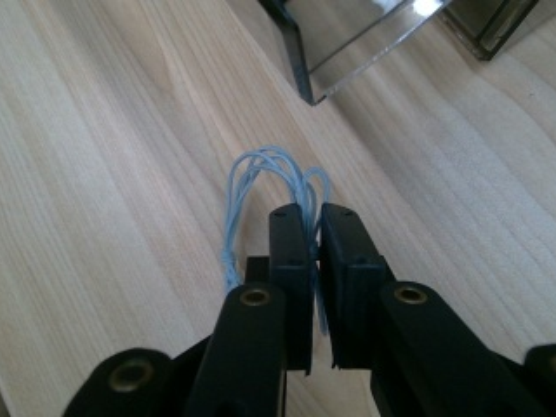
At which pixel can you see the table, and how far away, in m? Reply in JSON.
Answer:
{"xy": [68, 157], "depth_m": 0.161}

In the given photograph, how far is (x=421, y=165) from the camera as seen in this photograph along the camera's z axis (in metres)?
0.145

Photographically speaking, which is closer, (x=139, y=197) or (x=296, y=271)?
(x=296, y=271)

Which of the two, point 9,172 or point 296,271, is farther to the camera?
point 9,172

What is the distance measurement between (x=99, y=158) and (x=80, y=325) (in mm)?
69

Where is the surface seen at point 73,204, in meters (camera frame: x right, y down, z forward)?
(-0.086, -0.002, 0.158)

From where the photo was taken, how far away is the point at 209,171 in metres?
0.154

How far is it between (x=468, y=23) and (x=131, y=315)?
170 millimetres

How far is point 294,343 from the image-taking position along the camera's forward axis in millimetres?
77

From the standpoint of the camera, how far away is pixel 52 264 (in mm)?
156

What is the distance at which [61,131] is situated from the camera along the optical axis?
163 millimetres

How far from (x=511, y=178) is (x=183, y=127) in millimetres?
130

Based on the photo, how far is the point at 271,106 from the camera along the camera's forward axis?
15.4 centimetres

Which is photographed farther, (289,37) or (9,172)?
(9,172)

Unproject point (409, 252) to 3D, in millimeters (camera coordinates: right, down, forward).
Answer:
(49, 17, 141)

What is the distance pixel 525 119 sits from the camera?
0.468ft

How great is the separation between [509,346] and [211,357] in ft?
0.406

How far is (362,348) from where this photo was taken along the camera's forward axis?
0.076 meters
